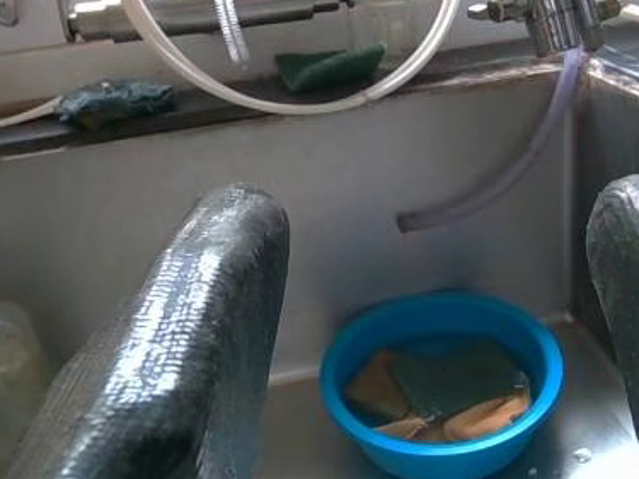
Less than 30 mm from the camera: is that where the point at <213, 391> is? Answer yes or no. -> no
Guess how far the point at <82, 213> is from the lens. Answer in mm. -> 476 mm
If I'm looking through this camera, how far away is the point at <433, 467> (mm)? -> 419 mm
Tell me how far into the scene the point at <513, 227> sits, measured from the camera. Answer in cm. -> 52.2 cm
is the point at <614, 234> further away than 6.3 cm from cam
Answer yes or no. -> yes
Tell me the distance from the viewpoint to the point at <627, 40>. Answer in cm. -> 45.0 cm
